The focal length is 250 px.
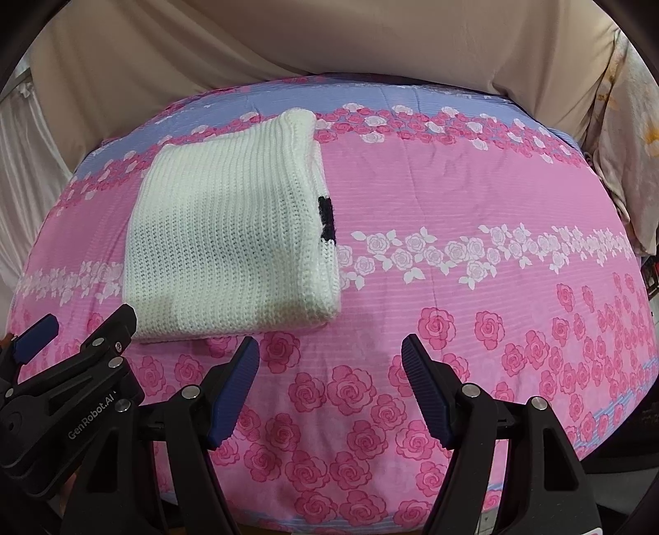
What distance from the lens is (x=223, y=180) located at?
21.4cm

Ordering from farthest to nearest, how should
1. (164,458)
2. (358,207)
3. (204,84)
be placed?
(204,84) > (358,207) > (164,458)

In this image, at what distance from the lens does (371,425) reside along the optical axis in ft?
0.58

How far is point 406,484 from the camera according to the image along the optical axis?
148 mm

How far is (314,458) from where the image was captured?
165mm

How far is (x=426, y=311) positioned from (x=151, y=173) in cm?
33.6

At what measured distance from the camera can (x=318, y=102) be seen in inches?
15.75

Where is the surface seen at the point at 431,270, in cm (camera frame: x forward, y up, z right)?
(23.6, 0.6, 9.8)

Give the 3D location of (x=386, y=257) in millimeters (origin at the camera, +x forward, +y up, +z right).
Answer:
(244, 18, 54)

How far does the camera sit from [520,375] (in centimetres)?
18.1

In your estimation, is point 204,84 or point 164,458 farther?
point 204,84

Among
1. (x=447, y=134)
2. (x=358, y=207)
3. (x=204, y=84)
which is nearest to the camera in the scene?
(x=358, y=207)

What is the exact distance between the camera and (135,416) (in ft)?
0.18

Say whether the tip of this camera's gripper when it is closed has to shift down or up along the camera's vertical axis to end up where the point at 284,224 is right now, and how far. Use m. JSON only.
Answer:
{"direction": "up", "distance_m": 0.073}

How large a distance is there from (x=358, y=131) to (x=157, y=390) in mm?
428

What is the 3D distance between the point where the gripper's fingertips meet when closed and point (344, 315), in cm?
9.2

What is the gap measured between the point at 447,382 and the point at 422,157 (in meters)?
0.32

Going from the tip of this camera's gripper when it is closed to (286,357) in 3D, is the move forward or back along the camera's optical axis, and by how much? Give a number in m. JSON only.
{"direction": "forward", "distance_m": 0.077}

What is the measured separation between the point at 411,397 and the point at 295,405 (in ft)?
0.31

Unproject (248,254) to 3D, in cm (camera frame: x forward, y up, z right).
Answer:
(18.9, 1.7, -6.2)

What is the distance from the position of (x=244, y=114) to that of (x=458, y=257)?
1.453 feet

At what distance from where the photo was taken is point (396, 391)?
18.9 cm

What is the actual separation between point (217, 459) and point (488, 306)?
288 mm

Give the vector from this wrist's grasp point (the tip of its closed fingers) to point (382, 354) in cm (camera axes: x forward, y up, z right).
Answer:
(7.4, -2.8, 4.3)

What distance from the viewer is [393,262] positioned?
0.24 m

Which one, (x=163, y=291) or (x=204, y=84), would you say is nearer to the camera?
(x=163, y=291)

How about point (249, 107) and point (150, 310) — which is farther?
point (249, 107)
